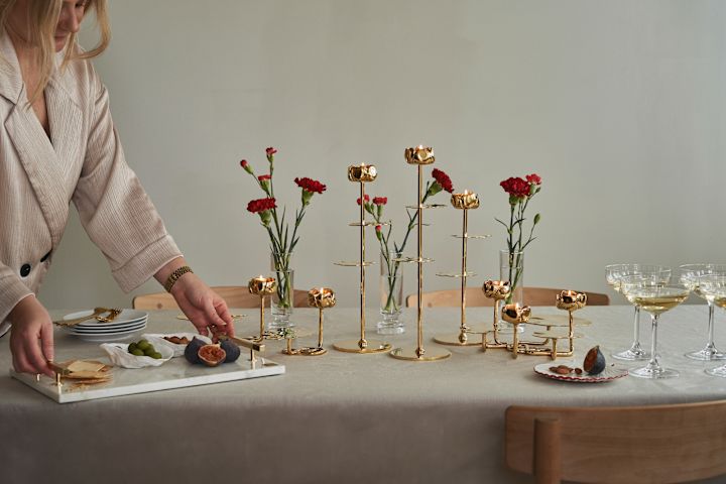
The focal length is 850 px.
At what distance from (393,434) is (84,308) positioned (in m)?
2.13

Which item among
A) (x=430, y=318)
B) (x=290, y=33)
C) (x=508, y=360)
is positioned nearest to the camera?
(x=508, y=360)

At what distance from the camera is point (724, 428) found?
1.28 meters

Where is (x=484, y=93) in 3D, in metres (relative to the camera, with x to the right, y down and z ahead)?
(0.46, -0.57, 3.22)

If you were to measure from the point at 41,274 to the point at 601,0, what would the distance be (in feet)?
7.49

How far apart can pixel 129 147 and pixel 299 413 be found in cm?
205

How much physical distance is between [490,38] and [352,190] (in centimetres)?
78

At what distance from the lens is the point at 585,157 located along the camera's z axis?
326cm

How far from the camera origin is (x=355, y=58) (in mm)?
3191

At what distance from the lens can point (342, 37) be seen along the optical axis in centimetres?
319

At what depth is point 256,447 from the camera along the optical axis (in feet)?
4.63

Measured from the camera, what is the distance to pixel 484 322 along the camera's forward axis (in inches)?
83.1

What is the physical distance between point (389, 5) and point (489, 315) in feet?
4.80

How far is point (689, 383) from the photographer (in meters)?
1.53

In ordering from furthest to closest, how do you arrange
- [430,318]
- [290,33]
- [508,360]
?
[290,33] → [430,318] → [508,360]

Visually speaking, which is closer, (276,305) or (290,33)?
(276,305)

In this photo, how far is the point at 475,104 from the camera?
10.6 feet

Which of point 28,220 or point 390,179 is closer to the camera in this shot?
point 28,220

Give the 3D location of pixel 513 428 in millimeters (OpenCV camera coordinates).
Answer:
(234, 288, 1312)

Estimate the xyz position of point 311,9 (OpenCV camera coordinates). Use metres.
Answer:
(-0.19, -0.87, 3.17)

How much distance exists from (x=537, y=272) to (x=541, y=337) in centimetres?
160

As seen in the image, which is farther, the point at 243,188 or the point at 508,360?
the point at 243,188

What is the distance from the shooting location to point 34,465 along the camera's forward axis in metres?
1.39
